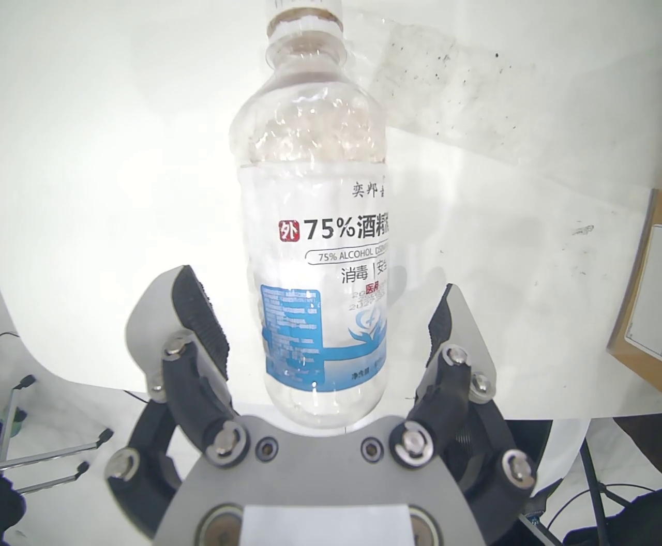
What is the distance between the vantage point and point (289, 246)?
0.284 feet

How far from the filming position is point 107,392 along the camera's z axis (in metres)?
1.068

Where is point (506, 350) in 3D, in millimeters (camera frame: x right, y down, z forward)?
(126, 51, 164)

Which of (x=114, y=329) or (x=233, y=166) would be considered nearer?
(x=233, y=166)

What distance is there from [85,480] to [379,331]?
228.9 centimetres

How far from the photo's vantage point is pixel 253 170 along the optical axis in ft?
0.275

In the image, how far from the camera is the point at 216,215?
0.150 meters

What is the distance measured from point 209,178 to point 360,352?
12.8 cm

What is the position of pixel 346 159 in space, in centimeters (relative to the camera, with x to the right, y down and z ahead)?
(0.8, -3.8, 8.0)

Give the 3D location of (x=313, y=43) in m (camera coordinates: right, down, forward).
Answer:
(-0.003, -0.080, 0.081)

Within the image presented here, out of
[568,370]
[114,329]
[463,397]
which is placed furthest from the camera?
[114,329]

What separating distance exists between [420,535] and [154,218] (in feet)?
0.622

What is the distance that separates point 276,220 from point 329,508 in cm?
7.8

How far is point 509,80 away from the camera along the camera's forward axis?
114 mm

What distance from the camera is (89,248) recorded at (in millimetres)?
166

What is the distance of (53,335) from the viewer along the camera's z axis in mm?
198

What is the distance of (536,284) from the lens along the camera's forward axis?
14.7 cm

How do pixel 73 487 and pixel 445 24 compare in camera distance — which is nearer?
pixel 445 24

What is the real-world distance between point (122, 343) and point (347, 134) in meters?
0.228

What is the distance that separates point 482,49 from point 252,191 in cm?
13.2

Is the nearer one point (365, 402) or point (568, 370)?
point (365, 402)

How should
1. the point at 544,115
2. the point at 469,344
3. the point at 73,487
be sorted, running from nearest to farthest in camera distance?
the point at 469,344
the point at 544,115
the point at 73,487

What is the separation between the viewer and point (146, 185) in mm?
147
